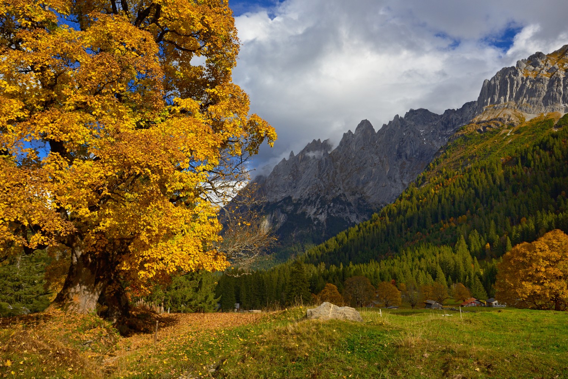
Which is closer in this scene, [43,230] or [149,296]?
[43,230]

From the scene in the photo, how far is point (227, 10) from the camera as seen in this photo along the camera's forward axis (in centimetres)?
1858

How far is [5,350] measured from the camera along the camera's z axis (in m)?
9.20

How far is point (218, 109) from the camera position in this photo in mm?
16594

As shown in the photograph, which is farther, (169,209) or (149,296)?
(149,296)

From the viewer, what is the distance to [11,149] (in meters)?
12.0

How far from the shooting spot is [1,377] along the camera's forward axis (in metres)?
7.77

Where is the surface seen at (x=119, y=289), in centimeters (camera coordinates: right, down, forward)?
(-949, 573, 1806)

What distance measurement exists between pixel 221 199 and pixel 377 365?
36.4ft

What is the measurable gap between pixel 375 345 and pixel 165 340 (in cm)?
1050

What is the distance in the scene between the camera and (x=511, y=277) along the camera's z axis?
157 ft

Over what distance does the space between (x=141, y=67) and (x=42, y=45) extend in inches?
146

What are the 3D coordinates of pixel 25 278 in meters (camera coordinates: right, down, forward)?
(-30.74, 10.56, 37.41)

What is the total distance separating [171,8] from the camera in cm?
1633

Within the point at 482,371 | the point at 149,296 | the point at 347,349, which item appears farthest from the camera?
the point at 149,296

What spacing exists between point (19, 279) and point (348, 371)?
4415 cm

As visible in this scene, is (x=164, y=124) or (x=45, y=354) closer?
(x=45, y=354)

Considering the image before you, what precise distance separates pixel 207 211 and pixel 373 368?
9.59 metres

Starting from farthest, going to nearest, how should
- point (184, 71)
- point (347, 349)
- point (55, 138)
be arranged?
point (184, 71)
point (55, 138)
point (347, 349)

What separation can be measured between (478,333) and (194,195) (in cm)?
1580

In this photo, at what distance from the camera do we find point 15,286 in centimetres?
3762

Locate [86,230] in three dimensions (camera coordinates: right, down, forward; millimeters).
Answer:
(-9068, 1874, 14391)

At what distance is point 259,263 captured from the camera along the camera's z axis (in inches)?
819
